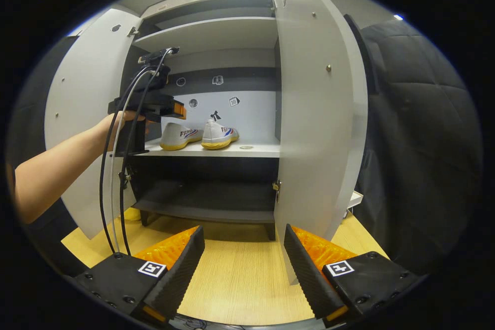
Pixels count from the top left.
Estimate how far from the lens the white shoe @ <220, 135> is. ~36.3cm.
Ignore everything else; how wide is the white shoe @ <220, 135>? ~7.0cm.
